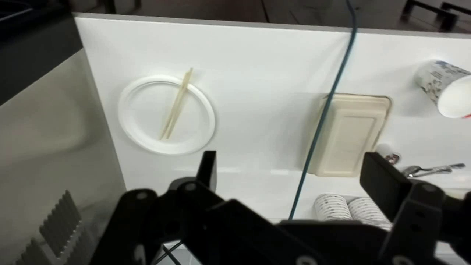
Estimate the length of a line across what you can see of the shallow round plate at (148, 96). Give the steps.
Actual size ≈ 22.5 cm
Opposite edges: (118, 115), (214, 115)
Apparent size = 214 − 118 = 96 px
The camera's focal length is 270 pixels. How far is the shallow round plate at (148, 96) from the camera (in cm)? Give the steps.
Depth = focal length × actual size / apparent size = 270 × 22.5 / 96 = 63.3 cm
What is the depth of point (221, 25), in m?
0.522
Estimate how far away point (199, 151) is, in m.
0.712
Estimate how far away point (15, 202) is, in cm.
39.9
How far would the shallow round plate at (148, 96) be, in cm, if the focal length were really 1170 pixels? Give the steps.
Depth = focal length × actual size / apparent size = 1170 × 22.5 / 96 = 274.2 cm
